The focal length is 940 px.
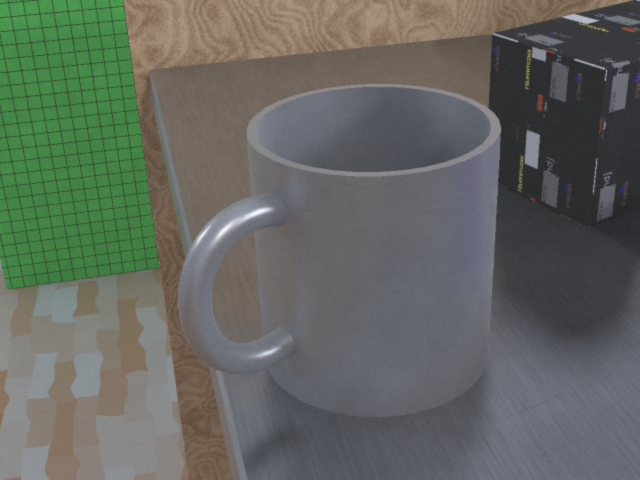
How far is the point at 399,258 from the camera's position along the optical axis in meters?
0.277

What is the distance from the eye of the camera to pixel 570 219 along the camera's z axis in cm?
42.2

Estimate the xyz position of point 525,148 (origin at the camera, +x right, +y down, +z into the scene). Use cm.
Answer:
(9.5, -4.2, 43.3)

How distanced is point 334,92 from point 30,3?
1.367m

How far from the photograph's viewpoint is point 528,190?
0.440 m

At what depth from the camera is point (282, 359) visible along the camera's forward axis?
0.303m

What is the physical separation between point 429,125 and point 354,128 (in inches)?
1.07

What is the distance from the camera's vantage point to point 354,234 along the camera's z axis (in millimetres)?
274

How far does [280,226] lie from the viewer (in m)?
0.287

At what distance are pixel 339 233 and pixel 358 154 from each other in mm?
76

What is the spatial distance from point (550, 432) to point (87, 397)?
1.280 metres

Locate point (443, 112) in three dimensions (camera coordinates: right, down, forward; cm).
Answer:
(4.3, -4.4, 32.6)

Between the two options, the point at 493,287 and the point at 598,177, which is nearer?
the point at 493,287

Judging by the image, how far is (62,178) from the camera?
171.2cm

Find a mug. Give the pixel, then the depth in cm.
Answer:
(361, 249), 27.6 cm

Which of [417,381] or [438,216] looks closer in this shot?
[438,216]

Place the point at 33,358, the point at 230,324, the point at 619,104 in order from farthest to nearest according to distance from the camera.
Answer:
the point at 33,358
the point at 619,104
the point at 230,324

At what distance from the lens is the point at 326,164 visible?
0.343m
